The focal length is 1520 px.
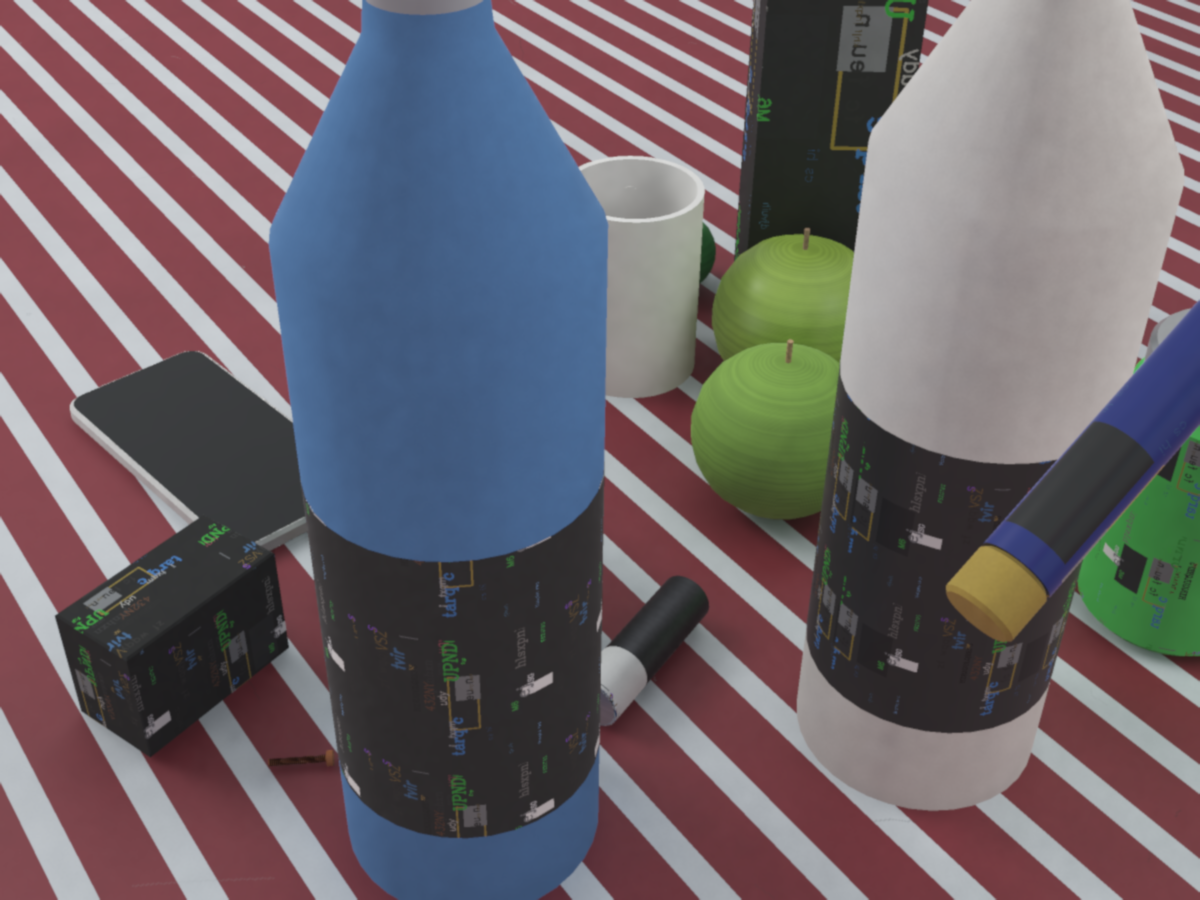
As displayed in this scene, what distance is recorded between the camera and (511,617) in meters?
0.42

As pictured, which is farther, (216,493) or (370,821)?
(216,493)

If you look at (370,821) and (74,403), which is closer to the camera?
(370,821)

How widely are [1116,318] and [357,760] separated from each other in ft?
0.86

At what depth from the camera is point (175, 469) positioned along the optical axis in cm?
67.7

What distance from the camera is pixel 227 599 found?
556 millimetres

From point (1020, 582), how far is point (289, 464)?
0.44m

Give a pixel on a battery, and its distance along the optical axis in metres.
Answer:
(648, 643), 0.576 metres

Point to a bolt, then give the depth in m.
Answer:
(301,760), 0.549 m

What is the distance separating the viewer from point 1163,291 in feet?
2.71

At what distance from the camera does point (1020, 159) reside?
1.303ft

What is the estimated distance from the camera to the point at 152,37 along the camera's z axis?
1.09 metres

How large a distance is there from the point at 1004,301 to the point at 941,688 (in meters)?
0.15

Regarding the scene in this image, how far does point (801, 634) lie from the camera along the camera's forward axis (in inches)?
23.98

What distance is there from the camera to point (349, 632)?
17.27 inches

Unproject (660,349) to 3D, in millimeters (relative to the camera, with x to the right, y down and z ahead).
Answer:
(29, -48, 726)

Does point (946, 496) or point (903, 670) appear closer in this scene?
point (946, 496)

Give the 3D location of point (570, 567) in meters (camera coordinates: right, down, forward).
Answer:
(-0.008, 0.033, 0.431)

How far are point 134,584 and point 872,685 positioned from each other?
267mm
